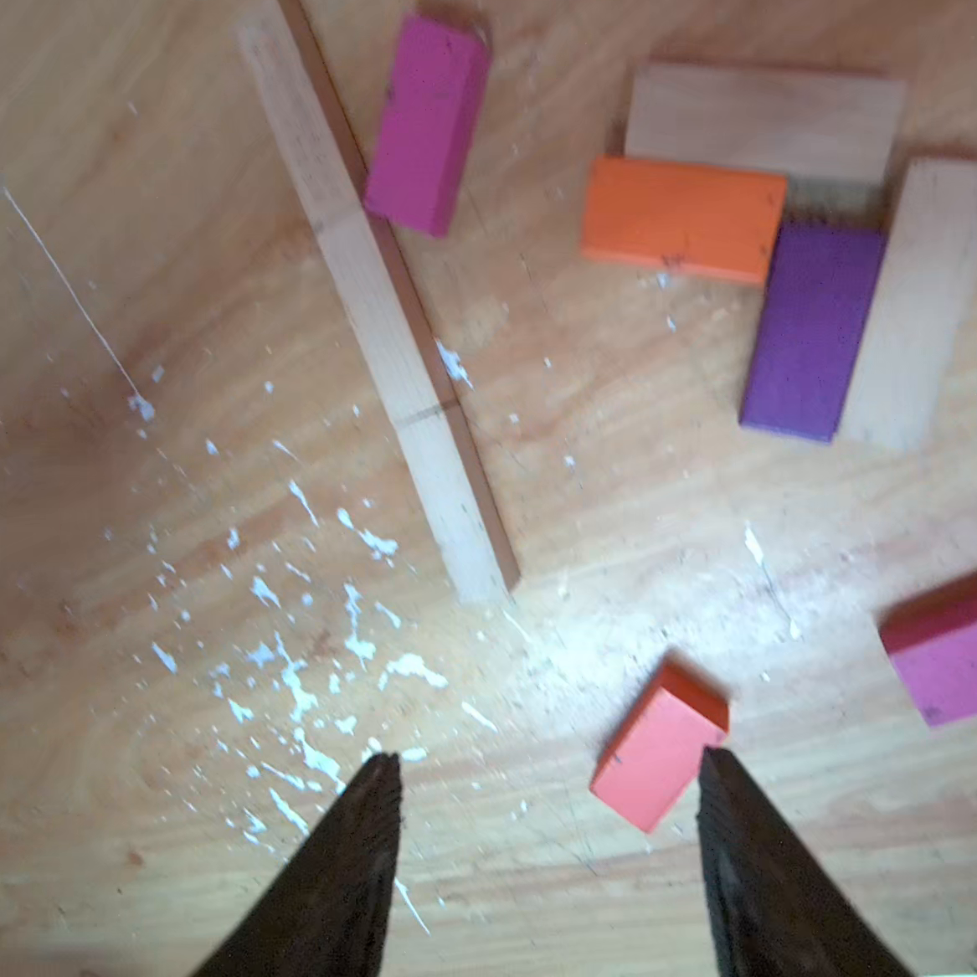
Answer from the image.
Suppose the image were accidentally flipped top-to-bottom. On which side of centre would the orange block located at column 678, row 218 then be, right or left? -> right
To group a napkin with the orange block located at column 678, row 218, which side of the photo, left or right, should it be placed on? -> right
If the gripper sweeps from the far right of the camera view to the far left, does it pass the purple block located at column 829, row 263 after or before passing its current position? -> before
